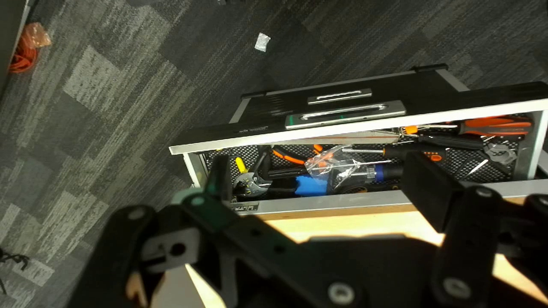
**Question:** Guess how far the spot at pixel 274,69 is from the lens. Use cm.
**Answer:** 135.8

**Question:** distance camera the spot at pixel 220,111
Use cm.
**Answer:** 149.0

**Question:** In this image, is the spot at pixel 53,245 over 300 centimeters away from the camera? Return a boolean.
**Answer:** false

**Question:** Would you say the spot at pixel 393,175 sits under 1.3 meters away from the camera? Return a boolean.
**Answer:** true

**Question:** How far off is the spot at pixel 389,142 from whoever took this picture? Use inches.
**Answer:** 24.9

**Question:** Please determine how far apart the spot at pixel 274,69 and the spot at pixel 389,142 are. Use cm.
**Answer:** 83.4

